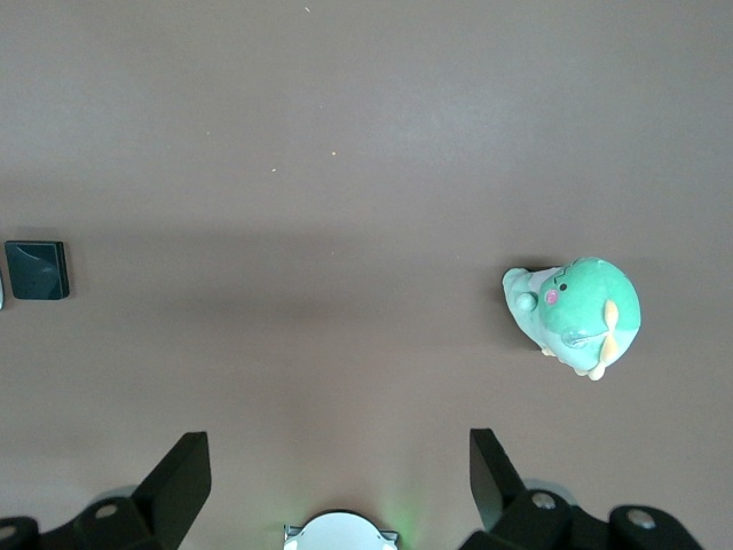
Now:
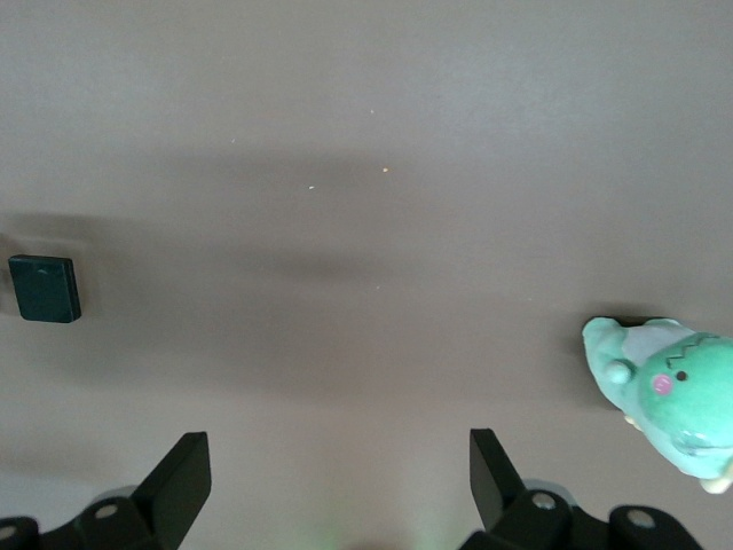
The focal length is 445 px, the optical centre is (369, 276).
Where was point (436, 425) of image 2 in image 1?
[389, 375]
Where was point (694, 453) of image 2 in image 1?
[577, 344]
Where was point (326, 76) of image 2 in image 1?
[283, 79]
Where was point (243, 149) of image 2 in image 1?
[215, 140]
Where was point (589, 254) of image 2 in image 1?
[500, 216]
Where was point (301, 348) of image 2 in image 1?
[269, 312]
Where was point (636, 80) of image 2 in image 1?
[520, 77]
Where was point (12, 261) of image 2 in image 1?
[7, 245]
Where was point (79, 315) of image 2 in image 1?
[67, 293]
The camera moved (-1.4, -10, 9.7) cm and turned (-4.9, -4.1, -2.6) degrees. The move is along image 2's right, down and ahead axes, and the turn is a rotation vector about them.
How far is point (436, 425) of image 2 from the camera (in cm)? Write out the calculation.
In image 1: (389, 375)
Lens distortion: small
With the camera's turn undone = (389, 375) rotated by (4.9, 4.1, 2.6) degrees = (417, 338)
Parallax in y = 338 - 425 = -87 px
Pixels from centre = 338 - 276 = 62 px
Depth = (focal length * move down - pixels from centre * move ahead) / parallax = (445 * (-10) - 62 * 9.7) / (-87) = (-4450 - 601.4) / (-87) = -5051.4 / (-87) = 58.1 cm
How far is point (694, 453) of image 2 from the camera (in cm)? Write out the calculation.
In image 1: (577, 344)
Lens distortion: small
With the camera's turn undone = (577, 344) rotated by (4.9, 4.1, 2.6) degrees = (612, 318)
Parallax in y = 318 - 453 = -135 px
Pixels from centre = 318 - 276 = 42 px
Depth = (focal length * move down - pixels from centre * move ahead) / parallax = (445 * (-10) - 42 * 9.7) / (-135) = (-4450 - 407.4) / (-135) = -4857.4 / (-135) = 36.0 cm
